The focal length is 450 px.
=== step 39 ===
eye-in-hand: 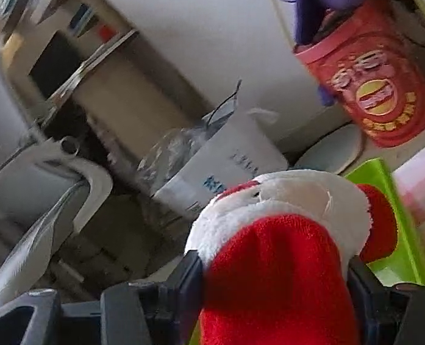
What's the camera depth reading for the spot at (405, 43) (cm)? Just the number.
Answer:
106.7
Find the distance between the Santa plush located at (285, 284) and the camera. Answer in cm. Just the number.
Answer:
11.1
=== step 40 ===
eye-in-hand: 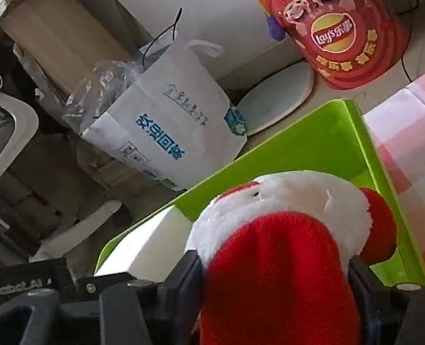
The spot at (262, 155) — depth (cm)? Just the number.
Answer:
32.7
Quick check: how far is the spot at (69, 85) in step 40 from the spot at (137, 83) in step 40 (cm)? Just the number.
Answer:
28.7
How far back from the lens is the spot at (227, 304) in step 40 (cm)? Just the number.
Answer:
11.4
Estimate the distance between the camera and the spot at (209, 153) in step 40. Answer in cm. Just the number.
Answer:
113.5
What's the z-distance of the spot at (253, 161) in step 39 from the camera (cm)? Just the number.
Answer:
123.3
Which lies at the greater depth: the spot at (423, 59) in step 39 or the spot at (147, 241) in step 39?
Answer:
spot at (147, 241) in step 39
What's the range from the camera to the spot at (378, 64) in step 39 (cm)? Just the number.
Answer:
99.1
